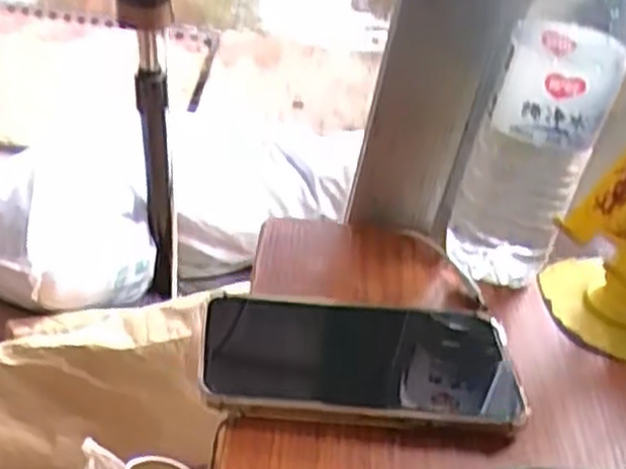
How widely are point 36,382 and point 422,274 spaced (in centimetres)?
60.4

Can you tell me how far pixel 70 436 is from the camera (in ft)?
3.163

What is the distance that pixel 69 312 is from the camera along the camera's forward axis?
3.578 feet

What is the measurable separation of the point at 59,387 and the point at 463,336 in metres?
0.576

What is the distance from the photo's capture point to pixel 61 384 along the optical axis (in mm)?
947

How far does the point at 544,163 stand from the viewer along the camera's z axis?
0.483 meters

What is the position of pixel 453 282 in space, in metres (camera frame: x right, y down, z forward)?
(0.088, 0.031, 0.526)

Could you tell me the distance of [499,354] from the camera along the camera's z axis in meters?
0.560

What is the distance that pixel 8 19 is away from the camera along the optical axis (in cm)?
214.0

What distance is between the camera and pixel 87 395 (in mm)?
947

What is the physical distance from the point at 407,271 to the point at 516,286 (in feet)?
0.234

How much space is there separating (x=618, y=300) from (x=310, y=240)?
0.631 ft

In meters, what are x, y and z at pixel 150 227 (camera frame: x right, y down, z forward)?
(-0.242, -0.010, 1.176)

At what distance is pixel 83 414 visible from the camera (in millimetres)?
955

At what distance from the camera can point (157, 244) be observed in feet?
3.919

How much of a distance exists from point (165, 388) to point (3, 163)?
2.691 feet

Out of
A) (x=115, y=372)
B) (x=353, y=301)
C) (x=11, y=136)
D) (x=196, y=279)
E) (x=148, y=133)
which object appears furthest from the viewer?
(x=11, y=136)

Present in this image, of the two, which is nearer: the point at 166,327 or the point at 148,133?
the point at 166,327

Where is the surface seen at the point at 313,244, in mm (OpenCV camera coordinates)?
(-1, 6, 526)

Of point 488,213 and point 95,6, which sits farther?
point 95,6

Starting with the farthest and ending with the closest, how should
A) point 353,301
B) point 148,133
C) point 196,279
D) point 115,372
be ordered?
point 196,279 > point 148,133 > point 115,372 > point 353,301

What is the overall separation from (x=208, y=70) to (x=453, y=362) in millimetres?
1636

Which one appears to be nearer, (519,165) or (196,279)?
(519,165)
